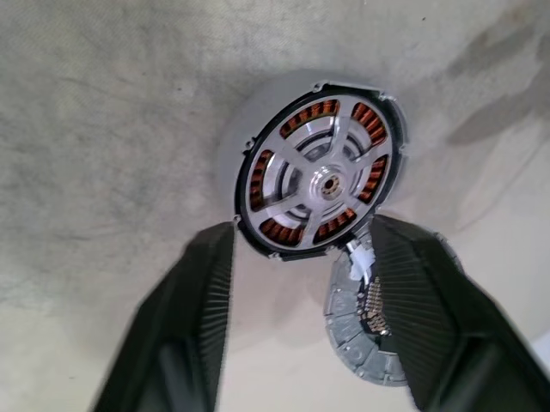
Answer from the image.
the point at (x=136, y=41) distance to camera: 12 cm
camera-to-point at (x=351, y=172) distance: 15 cm
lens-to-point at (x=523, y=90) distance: 22 cm
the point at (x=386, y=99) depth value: 15 cm
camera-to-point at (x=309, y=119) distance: 14 cm
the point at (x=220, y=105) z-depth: 15 cm
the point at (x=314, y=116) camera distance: 14 cm
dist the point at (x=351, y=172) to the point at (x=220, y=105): 7 cm
